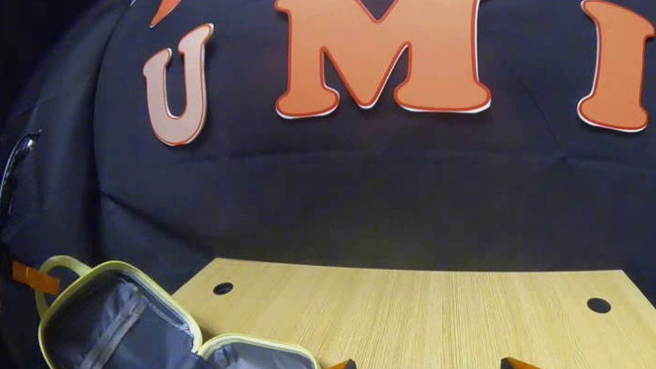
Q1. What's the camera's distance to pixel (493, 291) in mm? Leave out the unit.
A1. 484

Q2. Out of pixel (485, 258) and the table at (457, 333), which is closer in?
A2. table at (457, 333)

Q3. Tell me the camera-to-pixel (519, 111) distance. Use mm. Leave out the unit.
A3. 395

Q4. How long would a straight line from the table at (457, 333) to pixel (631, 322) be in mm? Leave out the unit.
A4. 363

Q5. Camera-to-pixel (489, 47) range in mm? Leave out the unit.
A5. 371

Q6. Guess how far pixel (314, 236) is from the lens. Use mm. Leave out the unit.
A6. 640

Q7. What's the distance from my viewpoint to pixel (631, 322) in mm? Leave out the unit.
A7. 269

